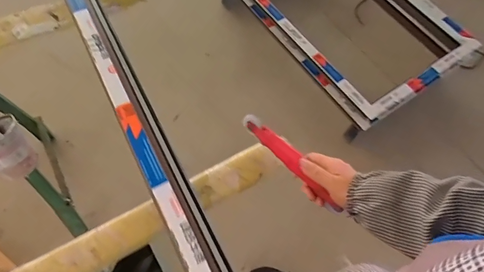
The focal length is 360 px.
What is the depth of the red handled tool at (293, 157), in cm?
51.6
